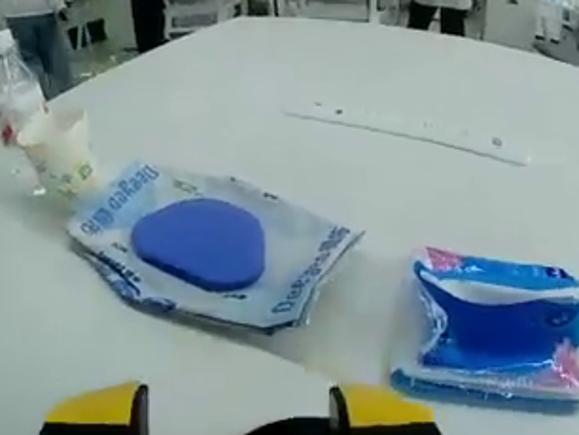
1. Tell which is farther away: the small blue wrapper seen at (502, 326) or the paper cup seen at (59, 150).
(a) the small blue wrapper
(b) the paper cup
b
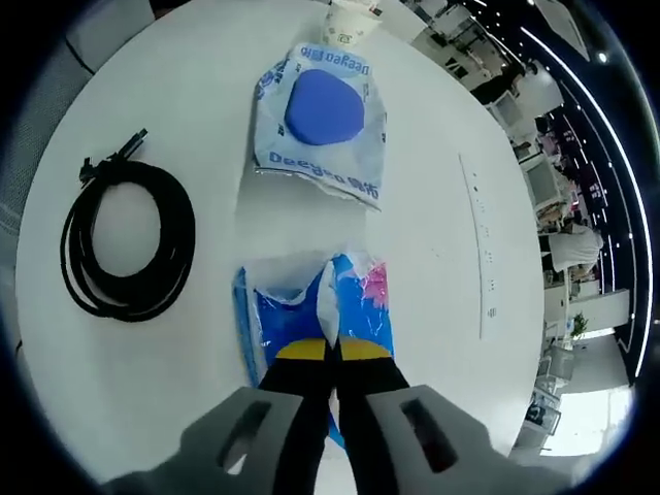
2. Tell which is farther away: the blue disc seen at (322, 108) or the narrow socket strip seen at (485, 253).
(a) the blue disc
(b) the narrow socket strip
b
